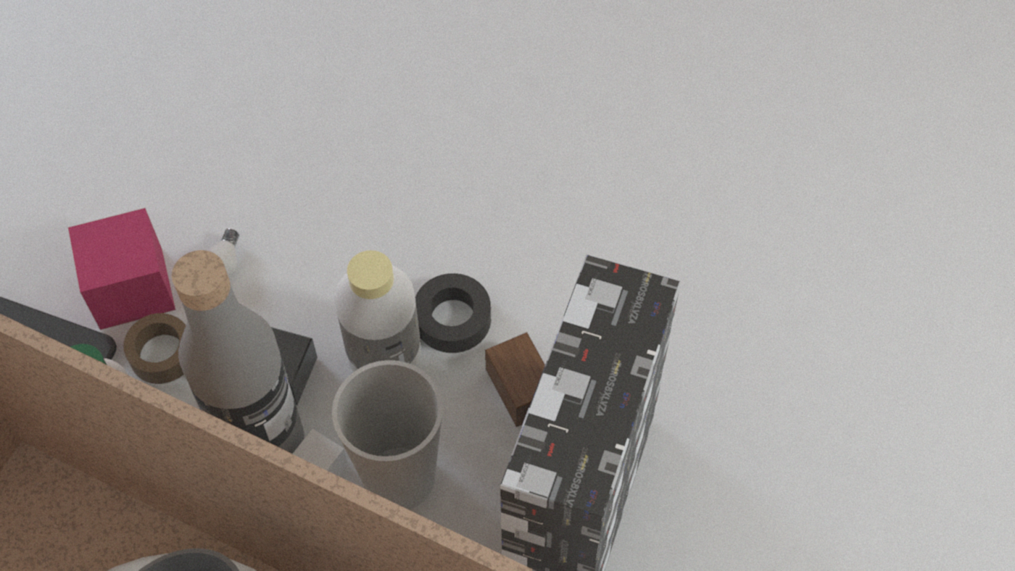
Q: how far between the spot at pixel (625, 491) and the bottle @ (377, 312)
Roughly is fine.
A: 20 cm.
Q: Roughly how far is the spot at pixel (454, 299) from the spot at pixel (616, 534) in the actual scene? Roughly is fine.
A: 21 cm.
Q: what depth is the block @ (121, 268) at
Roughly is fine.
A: 101 cm.
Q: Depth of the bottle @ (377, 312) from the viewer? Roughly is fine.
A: 95 cm.
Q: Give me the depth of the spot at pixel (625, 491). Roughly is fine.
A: 92 cm.
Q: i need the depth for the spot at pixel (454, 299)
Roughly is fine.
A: 106 cm.
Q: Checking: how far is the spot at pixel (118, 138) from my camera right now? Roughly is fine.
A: 113 cm.
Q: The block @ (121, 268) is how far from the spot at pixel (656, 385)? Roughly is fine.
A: 39 cm.
